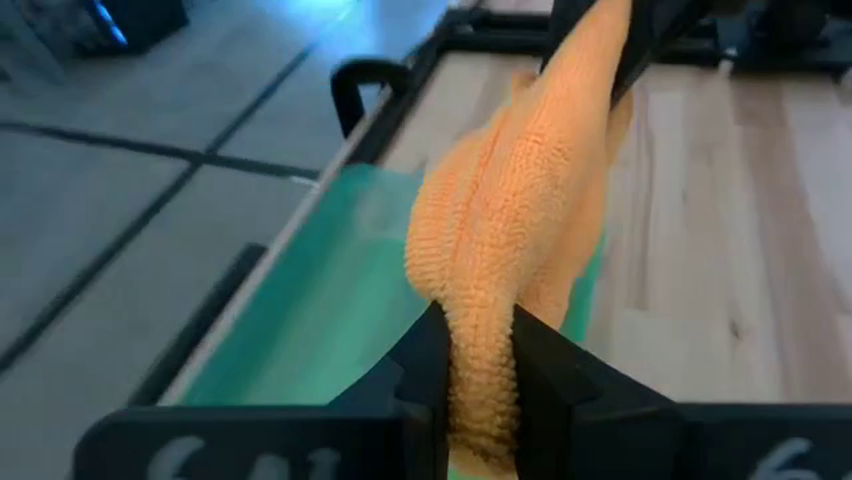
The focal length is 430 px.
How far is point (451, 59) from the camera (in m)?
0.499
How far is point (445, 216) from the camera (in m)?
0.105
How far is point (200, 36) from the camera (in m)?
2.473
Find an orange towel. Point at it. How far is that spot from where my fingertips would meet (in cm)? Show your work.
Where the fingertips would meet: at (469, 320), depth ≈ 11.0 cm
Orange towel: at (507, 212), depth ≈ 9.8 cm
Ahead = object depth − fingertip depth = 9.8 − 11.0 = -1.2 cm
Right of the fingertips ≈ 0.8 cm
Down from the fingertips ≈ -2.6 cm
Straight-line distance = √(ahead² + right² + down²) = √((-1.2)² + 0.8² + (-2.6)²) = 3.0 cm
